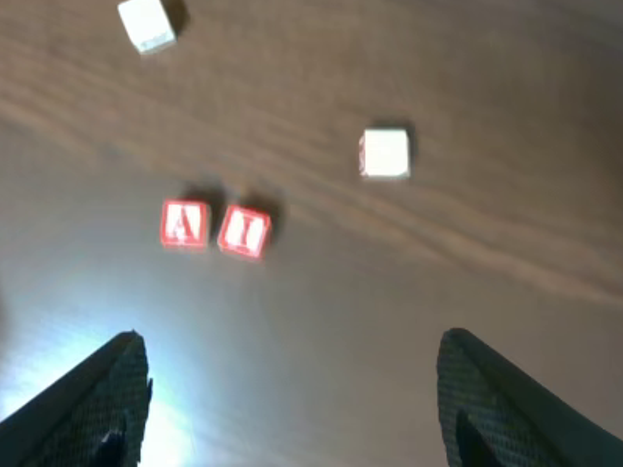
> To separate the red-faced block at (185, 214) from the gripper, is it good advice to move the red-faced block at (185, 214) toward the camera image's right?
No.
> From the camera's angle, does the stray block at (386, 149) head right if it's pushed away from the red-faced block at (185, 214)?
Yes.
